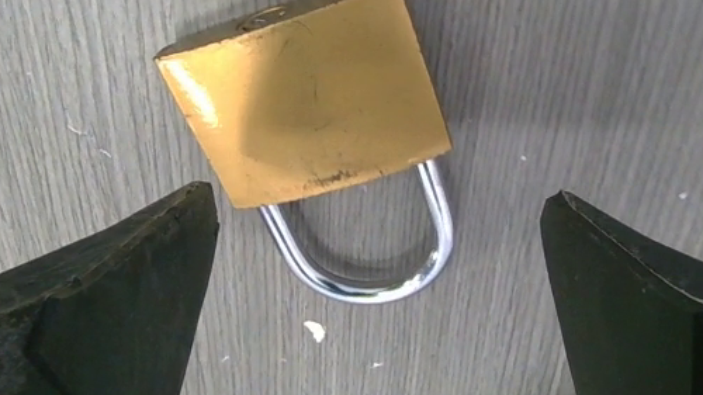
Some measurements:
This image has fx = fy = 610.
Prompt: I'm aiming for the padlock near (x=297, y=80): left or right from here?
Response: Left

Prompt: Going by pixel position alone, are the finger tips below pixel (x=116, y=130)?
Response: Yes

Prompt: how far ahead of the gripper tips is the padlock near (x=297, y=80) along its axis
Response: 0.026 meters

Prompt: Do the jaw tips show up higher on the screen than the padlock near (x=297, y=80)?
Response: No

